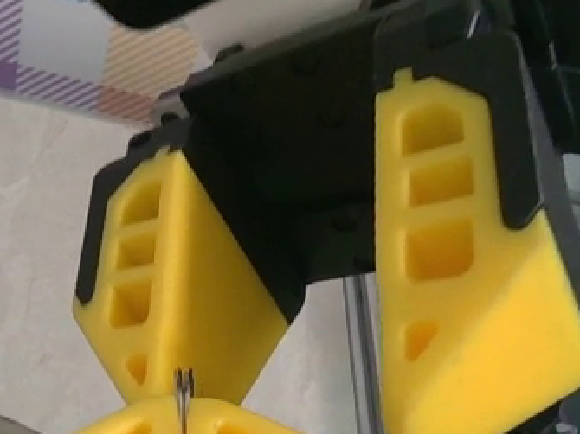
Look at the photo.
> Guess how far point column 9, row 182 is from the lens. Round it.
53 cm or so.
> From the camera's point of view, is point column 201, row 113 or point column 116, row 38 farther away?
Point column 116, row 38 is the farther one.
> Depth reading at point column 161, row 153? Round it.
Point column 161, row 153 sits about 15 cm away.
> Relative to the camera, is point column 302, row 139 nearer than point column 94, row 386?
yes
